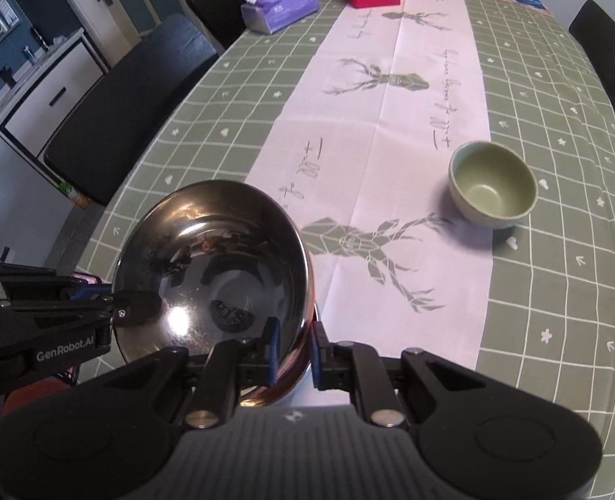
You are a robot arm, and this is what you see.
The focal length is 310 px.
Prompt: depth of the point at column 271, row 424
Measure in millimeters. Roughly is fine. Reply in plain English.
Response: Close to 54mm.

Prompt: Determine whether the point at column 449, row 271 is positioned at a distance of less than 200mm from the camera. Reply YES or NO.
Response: NO

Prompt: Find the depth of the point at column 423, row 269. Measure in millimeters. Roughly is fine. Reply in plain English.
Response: That's 299mm.

